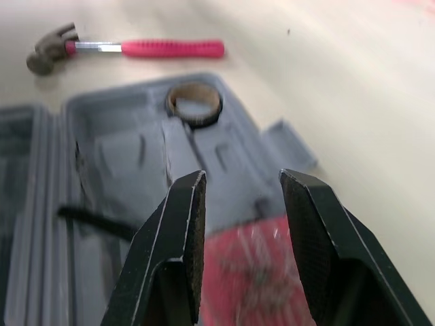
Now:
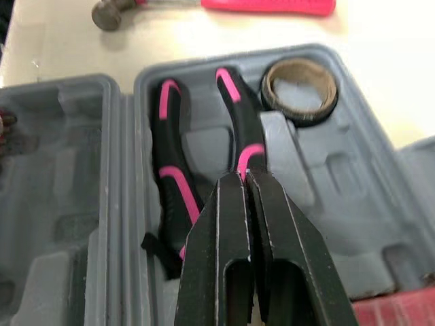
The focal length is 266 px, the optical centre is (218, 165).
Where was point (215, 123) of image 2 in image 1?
[129, 132]
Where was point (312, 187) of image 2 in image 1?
[203, 166]
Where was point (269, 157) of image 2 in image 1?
[168, 150]
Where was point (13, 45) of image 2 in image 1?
out of view
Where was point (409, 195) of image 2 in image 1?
[269, 162]
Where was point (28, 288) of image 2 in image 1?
out of view
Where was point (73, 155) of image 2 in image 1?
[4, 166]
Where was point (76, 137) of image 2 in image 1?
[8, 152]
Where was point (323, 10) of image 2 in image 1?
[216, 53]
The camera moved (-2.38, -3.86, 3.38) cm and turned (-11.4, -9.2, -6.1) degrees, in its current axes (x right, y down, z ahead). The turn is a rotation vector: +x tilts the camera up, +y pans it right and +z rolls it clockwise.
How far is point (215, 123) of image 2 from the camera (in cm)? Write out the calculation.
In image 1: (129, 132)
Lens distortion: small
With the camera's turn undone = (129, 132) rotated by (11.4, 9.2, 6.1) degrees = (178, 71)
Disparity in y = 71 - 123 = -52 px
Pixels from centre = 71 - 165 = -94 px
Depth = (focal length * move down - pixels from centre * move ahead) / disparity = (266 * (-3.86) - (-94) * 3.38) / (-52) = (-1026.76 - (-317.72)) / (-52) = -709.04 / (-52) = 13.6 cm
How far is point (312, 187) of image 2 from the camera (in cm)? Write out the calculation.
In image 1: (203, 166)
Lens distortion: small
With the camera's turn undone = (203, 166) rotated by (11.4, 9.2, 6.1) degrees = (249, 113)
Disparity in y = 113 - 187 = -74 px
Pixels from centre = 113 - 165 = -52 px
Depth = (focal length * move down - pixels from centre * move ahead) / disparity = (266 * (-3.86) - (-52) * 3.38) / (-74) = (-1026.76 - (-175.76)) / (-74) = -851 / (-74) = 11.5 cm
